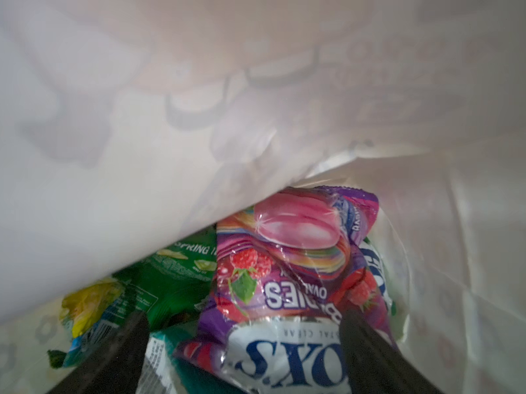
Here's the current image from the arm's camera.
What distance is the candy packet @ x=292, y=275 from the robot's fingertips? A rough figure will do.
4 cm
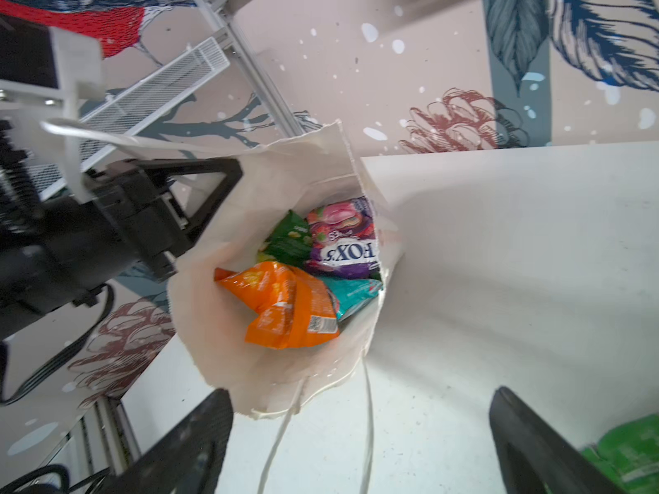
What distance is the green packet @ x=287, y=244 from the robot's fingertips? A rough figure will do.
31 cm
